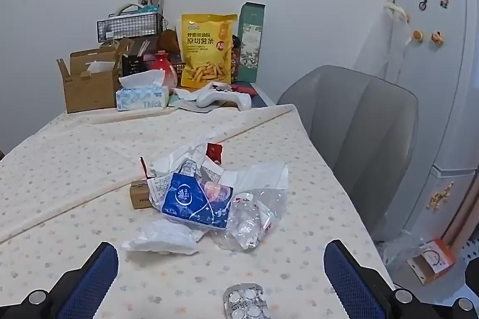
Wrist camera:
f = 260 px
### If this photo were rotated 180 degrees, which would then sit nearer the top edge, the pill blister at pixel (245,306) or the blue tissue packet at pixel (202,203)?
the pill blister

### Which side of the photo, top or bottom, should a crop start from so that the blue tissue packet at pixel (202,203) disappears before the pill blister?
top

### Does `assert z(the pill blister) <= z(the blue tissue packet at pixel (202,203))` pass, with z the distance along the camera's optical axis?
yes

